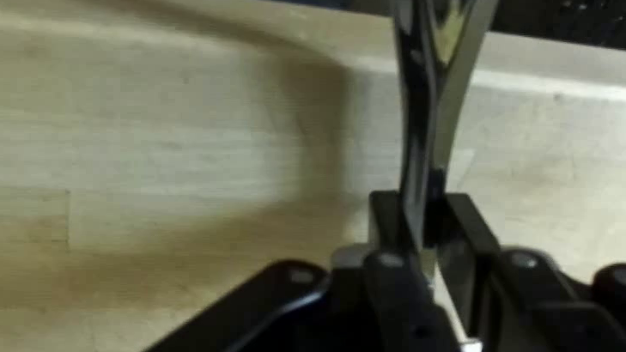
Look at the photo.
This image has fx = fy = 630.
The point at (154, 201) and the point at (385, 248): distance? In cm, please.
6.4 cm

The point at (428, 124) is less than 7 cm from camera, true?
no

dist the point at (569, 232) to the point at (206, 180)? In cm, please.
11.8 cm

Depth estimate for the point at (385, 248), please. In cm, please.
13.3 cm

What is the distance between the camera and the point at (569, 232)? In cm, please.
20.2 cm

